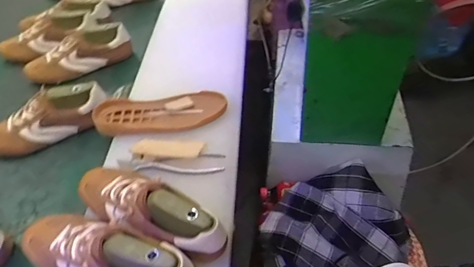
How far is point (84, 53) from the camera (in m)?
0.87
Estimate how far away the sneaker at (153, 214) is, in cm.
53.6
